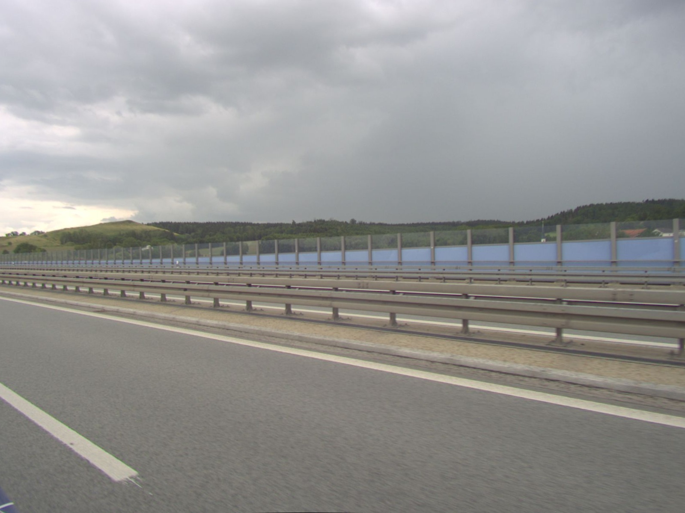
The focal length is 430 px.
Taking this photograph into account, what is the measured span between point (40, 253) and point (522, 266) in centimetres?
6665

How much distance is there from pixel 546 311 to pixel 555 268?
46.5ft

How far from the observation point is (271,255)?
30898 mm

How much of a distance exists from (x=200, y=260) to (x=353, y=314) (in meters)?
29.0

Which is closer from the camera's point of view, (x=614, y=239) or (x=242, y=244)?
(x=614, y=239)

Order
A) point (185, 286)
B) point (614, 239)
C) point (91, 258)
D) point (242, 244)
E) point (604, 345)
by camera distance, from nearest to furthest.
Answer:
point (604, 345)
point (185, 286)
point (614, 239)
point (242, 244)
point (91, 258)

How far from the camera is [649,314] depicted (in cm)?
547

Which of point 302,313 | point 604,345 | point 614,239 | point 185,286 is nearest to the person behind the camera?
point 604,345

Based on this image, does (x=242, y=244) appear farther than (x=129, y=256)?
No

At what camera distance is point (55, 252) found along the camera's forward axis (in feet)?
186

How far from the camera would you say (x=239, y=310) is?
10159mm

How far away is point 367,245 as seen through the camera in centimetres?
2568

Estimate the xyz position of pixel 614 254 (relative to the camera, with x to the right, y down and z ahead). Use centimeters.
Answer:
(1119, -8, 1860)

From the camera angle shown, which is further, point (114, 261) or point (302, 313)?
point (114, 261)

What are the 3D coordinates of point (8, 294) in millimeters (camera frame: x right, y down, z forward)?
(-15269, 1709, 18406)

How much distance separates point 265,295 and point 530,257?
50.3 feet

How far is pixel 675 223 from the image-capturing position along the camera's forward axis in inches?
686

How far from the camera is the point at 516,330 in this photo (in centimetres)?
726

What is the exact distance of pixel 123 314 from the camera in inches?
444

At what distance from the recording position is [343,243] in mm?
26870

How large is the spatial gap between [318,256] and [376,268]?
4484 millimetres

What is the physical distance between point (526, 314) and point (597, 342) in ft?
3.42

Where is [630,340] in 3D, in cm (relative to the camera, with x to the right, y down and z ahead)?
(435, 124, 684)
